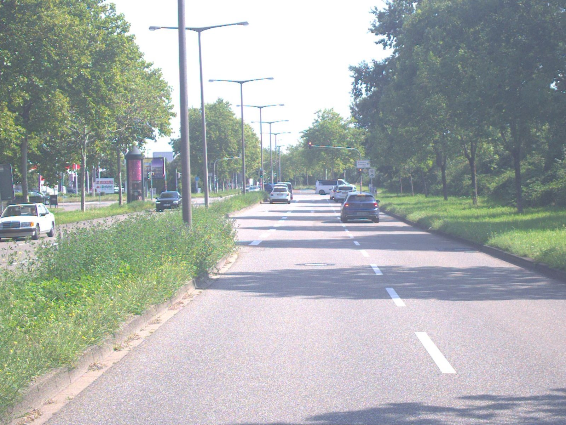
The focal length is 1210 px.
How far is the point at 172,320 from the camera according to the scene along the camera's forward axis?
46.2ft

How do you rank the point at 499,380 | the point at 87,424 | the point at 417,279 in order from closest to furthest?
the point at 87,424, the point at 499,380, the point at 417,279

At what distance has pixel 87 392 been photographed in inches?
360

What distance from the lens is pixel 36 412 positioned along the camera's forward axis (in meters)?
7.97

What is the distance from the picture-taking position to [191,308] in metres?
15.5

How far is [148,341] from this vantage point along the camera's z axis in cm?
1217

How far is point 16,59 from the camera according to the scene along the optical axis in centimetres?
4632

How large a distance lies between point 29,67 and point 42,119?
532 inches

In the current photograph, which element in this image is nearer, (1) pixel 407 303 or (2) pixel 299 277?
(1) pixel 407 303

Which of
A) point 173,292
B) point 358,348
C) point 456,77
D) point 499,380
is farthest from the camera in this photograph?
point 456,77

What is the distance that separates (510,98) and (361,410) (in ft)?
99.9

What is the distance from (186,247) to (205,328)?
5.91 m

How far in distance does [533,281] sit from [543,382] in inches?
433

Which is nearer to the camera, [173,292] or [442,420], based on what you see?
[442,420]

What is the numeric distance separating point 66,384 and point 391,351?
3.58 m

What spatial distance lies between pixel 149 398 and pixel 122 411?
0.43 metres

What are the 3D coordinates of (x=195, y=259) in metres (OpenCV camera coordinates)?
(-1.37, 0.73, 18.88)

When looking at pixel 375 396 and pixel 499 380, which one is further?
pixel 499 380

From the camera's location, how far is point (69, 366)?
933 cm

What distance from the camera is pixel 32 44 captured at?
46.8m

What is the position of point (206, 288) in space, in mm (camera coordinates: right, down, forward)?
(-1172, 1161, 18600)

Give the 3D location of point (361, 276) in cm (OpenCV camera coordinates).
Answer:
(139, 111, 2130)

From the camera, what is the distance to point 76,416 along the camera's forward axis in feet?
26.9
